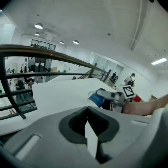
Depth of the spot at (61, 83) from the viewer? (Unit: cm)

46.5cm

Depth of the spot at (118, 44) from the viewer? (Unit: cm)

262.1cm

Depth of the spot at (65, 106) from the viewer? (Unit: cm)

27.9cm

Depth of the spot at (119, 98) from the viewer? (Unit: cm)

18.7cm

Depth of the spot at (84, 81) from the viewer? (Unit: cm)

71.6cm

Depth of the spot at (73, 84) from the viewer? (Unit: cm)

53.8cm

